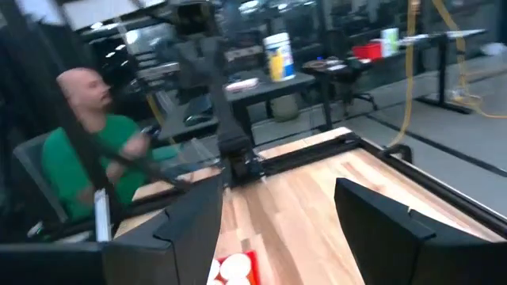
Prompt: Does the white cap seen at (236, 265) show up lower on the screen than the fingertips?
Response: Yes.

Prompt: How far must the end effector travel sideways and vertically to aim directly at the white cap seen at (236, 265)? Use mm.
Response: 45 millimetres to the left and 256 millimetres down, roughly.

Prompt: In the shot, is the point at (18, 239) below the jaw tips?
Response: Yes.

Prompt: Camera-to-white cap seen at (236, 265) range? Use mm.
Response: Somewhere near 388 millimetres.

